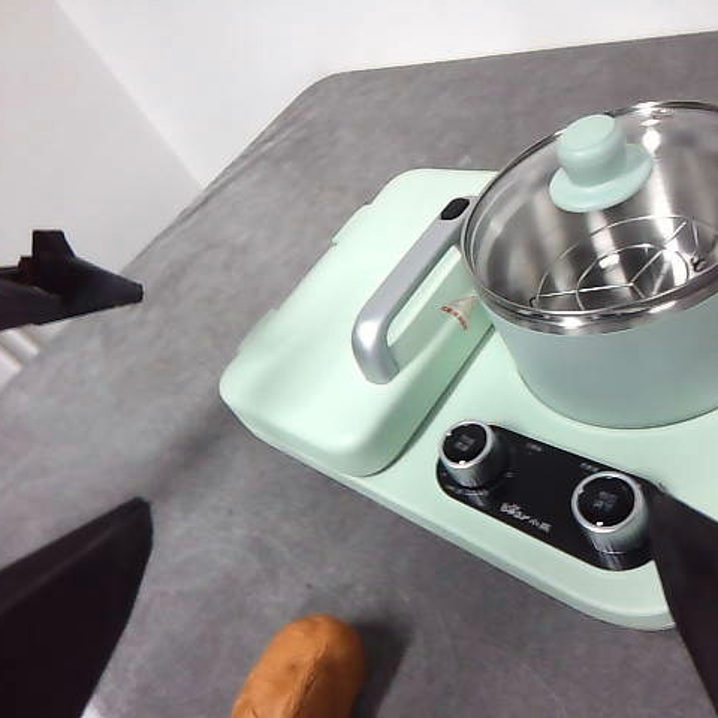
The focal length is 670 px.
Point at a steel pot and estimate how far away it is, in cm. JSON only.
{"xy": [631, 205], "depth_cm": 32.0}
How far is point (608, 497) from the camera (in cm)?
31.7
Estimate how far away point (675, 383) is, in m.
0.32
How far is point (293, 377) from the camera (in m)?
0.46
